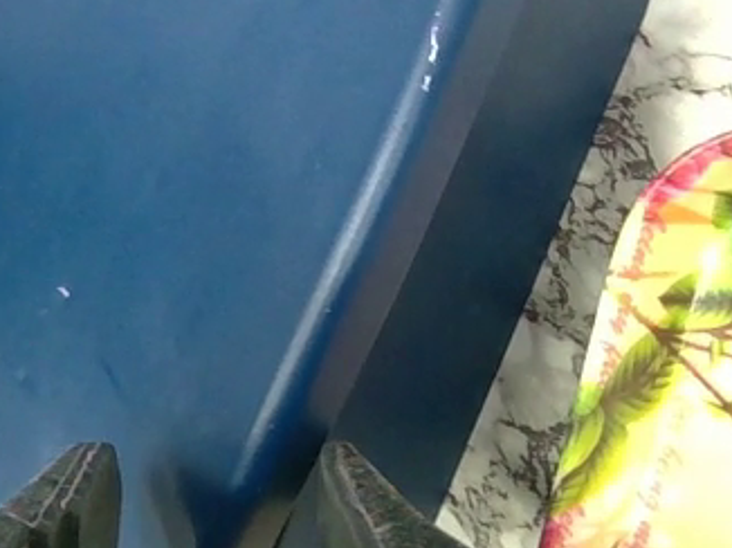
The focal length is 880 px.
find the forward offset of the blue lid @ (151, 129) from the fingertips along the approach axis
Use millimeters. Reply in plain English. Only counting the approach direction, the blue lid @ (151, 129) is forward of the fingertip plane by 51 mm.
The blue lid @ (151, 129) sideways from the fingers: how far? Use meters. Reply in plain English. Lining my fingers up with the blue lid @ (151, 129) takes a sideways move of 0.012 m to the left.
